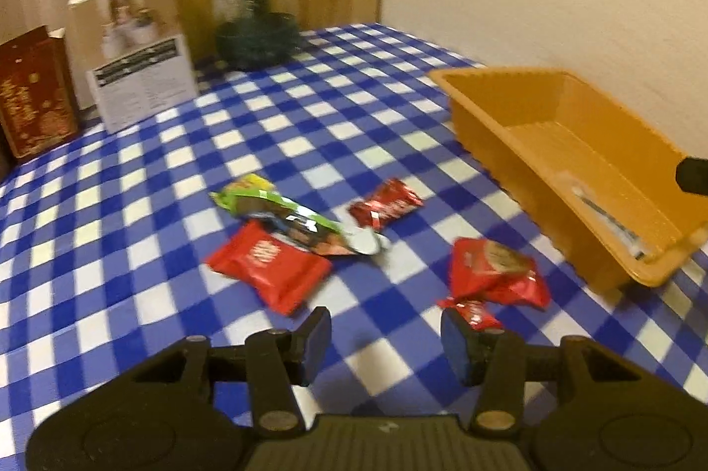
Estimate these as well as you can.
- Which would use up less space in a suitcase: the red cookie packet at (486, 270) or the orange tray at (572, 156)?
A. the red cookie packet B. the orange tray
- A
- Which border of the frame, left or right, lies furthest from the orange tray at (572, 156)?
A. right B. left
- B
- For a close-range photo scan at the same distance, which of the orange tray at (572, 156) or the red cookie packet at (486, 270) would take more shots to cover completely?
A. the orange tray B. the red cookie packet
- A
